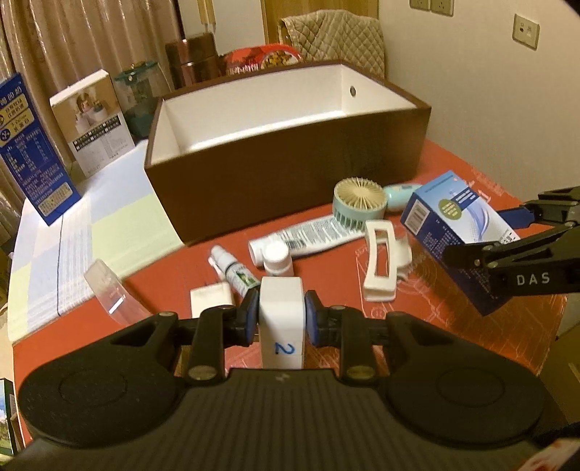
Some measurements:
[INFO] the small fan @ (x=359, y=201) real width (centimetres): 6.0
[INFO] the white power cube @ (x=282, y=309) depth value (centimetres): 12.9
[INFO] the small fan @ (x=359, y=201) depth (centimetres): 29.2
